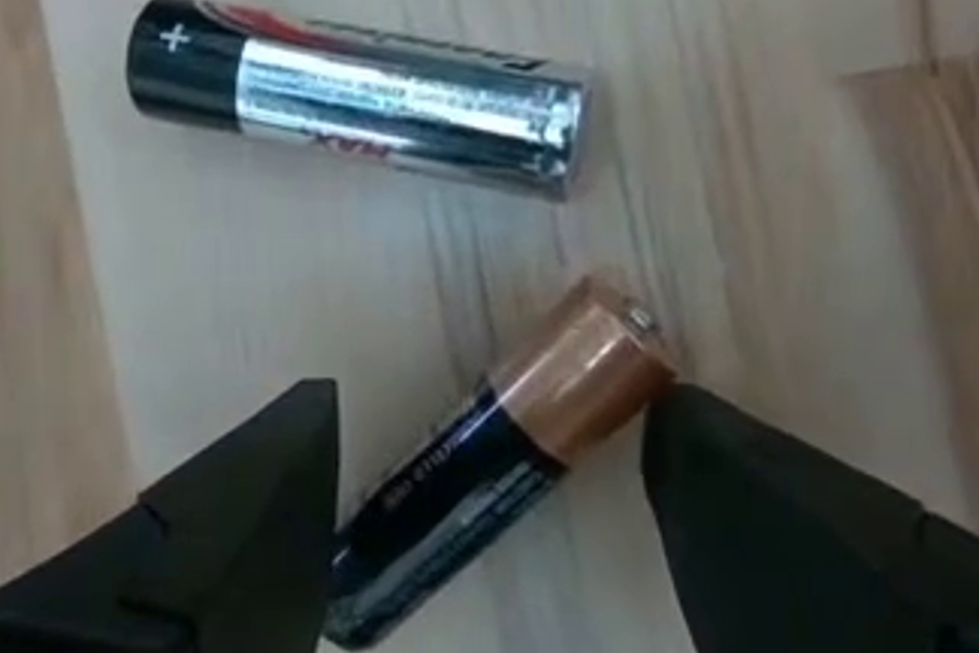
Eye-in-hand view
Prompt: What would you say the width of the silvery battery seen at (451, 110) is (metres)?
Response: Probably around 0.012 m.

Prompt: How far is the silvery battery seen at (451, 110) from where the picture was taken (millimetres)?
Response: 92 mm, roughly.

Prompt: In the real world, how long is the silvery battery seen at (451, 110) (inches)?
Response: About 1.8 in.

